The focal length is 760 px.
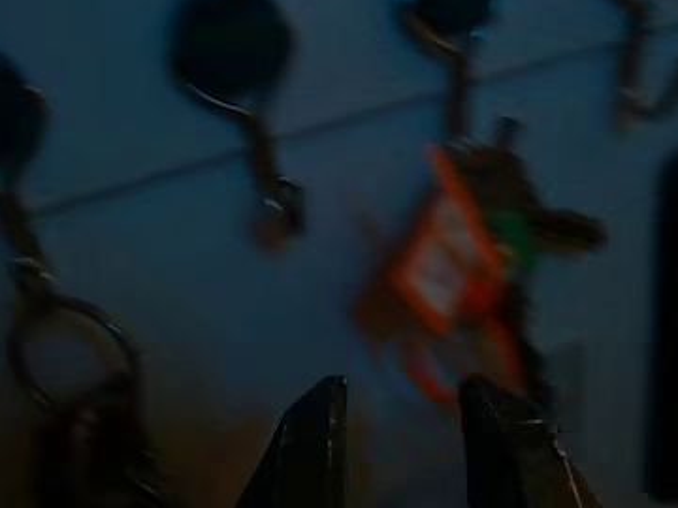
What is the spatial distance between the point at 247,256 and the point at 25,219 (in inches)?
1.46

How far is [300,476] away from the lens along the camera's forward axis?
0.084 m

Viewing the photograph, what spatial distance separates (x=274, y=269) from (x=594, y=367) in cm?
8.0

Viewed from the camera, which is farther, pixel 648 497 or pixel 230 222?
pixel 648 497

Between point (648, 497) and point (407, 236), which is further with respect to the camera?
point (648, 497)

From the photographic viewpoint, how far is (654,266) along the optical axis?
0.169 meters

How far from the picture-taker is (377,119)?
0.139 metres

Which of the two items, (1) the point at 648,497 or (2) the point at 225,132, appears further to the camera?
(1) the point at 648,497

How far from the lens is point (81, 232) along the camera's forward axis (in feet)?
0.416

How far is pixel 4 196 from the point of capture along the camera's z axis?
121mm

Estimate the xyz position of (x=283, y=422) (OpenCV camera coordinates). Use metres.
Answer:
(-0.007, 0.022, 0.096)

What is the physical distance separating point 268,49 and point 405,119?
0.091 ft

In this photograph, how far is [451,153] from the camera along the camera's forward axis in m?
0.143

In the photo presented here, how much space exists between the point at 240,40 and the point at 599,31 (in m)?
0.071

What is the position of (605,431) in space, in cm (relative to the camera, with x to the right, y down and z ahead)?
(6.4, 4.3, 17.6)

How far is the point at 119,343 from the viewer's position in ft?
0.426

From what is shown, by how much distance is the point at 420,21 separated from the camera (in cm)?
13.7
